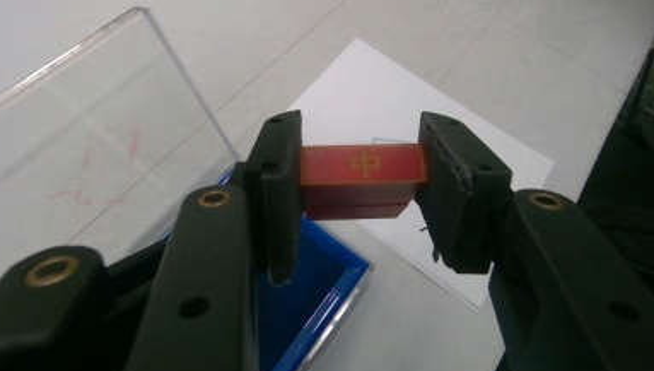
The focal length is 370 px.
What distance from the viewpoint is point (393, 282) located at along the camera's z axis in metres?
0.186

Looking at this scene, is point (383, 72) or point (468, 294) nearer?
point (468, 294)

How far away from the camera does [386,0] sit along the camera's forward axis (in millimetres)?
266

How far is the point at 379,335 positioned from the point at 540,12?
0.270 meters

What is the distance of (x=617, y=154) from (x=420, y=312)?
0.225 m

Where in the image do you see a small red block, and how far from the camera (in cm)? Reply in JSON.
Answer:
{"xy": [362, 171], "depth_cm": 10.1}

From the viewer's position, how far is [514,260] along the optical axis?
7.5 centimetres

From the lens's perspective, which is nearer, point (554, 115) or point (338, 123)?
point (338, 123)

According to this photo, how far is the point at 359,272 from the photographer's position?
0.561 ft

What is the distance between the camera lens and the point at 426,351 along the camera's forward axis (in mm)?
176

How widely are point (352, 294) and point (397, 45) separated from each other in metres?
0.171

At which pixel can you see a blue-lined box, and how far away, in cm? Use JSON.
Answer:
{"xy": [318, 284], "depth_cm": 16.8}

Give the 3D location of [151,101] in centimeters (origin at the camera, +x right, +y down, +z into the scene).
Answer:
(-10.2, -4.9, 21.4)

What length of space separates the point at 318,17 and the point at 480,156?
0.671ft

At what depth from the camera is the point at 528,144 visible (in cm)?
22.8

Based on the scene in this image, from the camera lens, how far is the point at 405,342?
6.92 inches

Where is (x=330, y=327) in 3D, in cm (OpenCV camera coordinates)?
(0.2, 6.2, 16.2)

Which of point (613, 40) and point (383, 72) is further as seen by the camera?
point (613, 40)

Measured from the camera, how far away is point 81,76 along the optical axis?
8.51 inches
